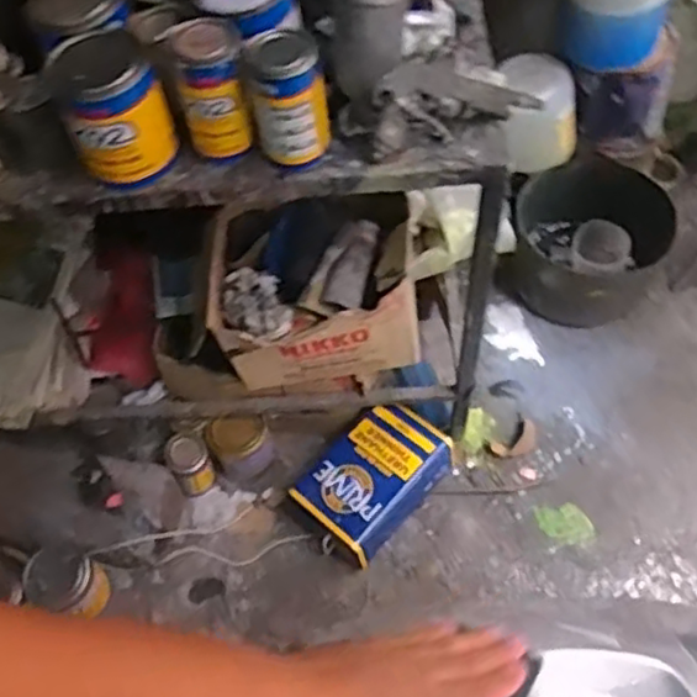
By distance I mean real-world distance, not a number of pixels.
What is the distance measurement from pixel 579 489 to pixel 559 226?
0.546m

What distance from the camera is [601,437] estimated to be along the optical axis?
59.22 inches

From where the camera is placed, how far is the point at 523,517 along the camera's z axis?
1.417 metres

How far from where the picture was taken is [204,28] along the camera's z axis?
800 mm

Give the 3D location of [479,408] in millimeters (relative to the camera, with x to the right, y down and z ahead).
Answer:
(246, 114, 1506)

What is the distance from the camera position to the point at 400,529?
1.415 meters

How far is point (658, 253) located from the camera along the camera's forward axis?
1.421 meters

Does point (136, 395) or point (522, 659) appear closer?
point (522, 659)

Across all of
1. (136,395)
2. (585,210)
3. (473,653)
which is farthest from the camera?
(585,210)

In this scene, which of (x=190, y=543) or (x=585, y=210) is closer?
(x=190, y=543)

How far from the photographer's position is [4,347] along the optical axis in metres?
1.377

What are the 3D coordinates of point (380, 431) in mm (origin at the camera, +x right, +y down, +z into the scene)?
(56, 145, 1404)

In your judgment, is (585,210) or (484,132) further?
(585,210)

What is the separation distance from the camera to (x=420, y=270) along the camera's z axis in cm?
133.4

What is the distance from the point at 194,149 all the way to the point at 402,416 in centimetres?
68.8

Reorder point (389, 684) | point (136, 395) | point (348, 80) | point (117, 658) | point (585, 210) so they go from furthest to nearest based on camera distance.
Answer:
point (585, 210)
point (136, 395)
point (348, 80)
point (389, 684)
point (117, 658)

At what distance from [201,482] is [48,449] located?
294mm

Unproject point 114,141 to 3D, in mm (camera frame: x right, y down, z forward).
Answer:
(-240, -212, 810)

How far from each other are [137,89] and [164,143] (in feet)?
0.239

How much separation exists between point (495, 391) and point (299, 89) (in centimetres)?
89.7

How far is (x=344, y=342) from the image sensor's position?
1155 mm

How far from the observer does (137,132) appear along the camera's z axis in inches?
31.99

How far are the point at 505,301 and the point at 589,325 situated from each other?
17.3 centimetres
